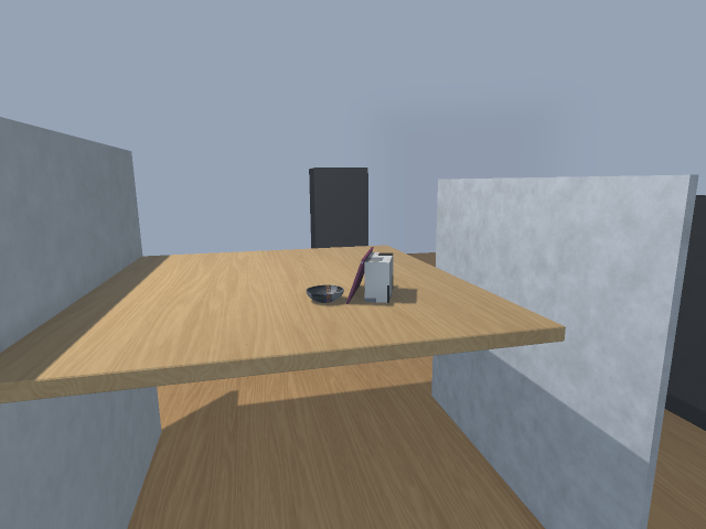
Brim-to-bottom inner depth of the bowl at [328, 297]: 2.3 cm
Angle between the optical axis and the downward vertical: 79 degrees
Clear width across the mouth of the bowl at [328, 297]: 8.1 cm
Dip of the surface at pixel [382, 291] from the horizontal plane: 90 degrees
